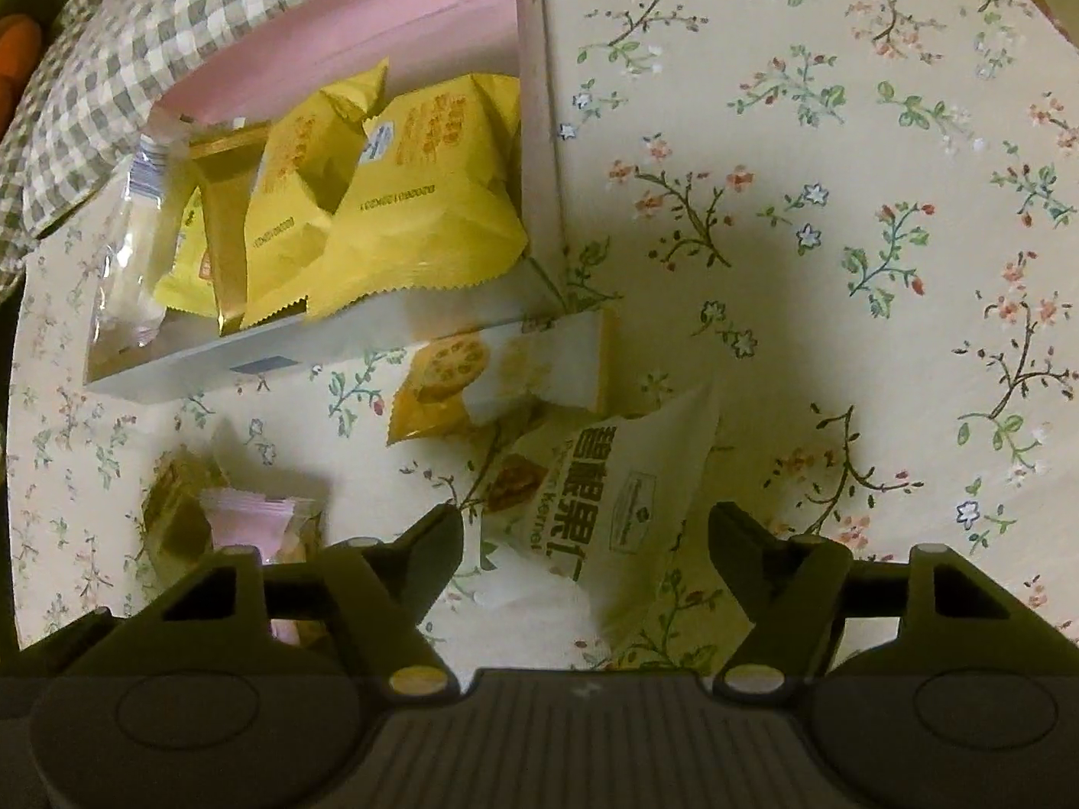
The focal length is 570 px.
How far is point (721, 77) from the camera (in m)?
0.209
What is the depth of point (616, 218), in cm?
20.3
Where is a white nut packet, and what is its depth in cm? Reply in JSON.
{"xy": [604, 516], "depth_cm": 11.9}
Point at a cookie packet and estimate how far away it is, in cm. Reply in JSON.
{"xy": [464, 382], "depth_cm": 17.1}
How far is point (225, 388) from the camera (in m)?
0.232
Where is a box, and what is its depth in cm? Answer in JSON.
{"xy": [456, 6], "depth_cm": 24.9}
